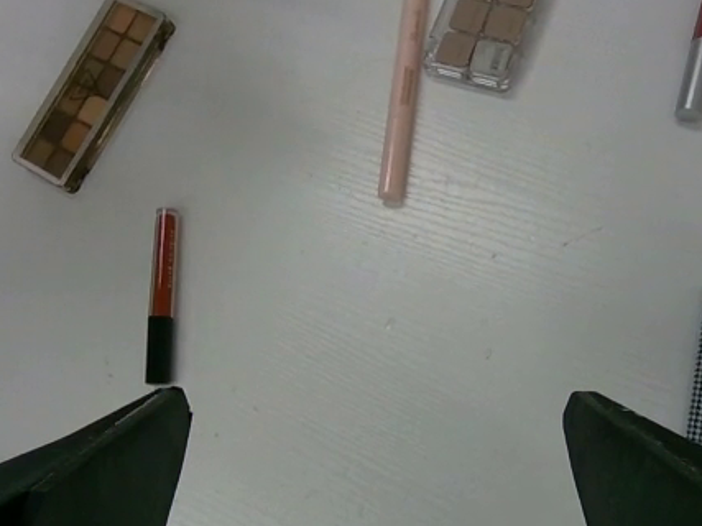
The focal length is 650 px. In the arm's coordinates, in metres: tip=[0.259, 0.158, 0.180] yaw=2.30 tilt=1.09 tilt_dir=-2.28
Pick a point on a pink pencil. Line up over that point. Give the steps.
Pink pencil: pixel (403, 94)
Where the gripper would land: (465, 431)
Gap right in the image ≈ -0.027 m
Gap up in the image ≈ 0.182 m
Image right, in the arm's axes = (cos(yaw), sin(yaw)) = (cos(2.30), sin(2.30)) = (-0.666, 0.746)
Image up, in the arm's axes = (-sin(yaw), cos(yaw)) = (-0.746, -0.666)
Move = gap right * image right + gap up * image up = -0.027 * (-0.666, 0.746) + 0.182 * (-0.746, -0.666) = (-0.118, -0.141) m
Target = tip + move = (0.259, 0.158) + (-0.118, -0.141) = (0.141, 0.017) m
Length of the move = sqrt((-0.118)^2 + (-0.141)^2) = 0.184 m
Already lined up (within 0.02 m)? 0.184 >= 0.02, so no
